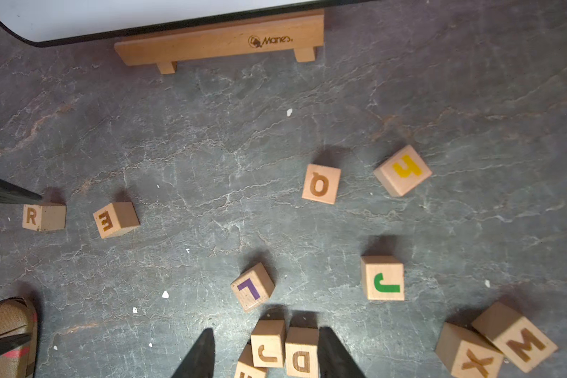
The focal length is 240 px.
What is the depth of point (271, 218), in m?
0.26
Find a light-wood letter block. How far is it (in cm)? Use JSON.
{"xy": [503, 326], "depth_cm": 18.9}
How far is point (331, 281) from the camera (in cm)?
24.3
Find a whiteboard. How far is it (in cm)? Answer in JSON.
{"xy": [42, 21], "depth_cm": 22.9}
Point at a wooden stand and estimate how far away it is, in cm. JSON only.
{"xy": [295, 30], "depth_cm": 18.8}
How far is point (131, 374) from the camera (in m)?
0.30
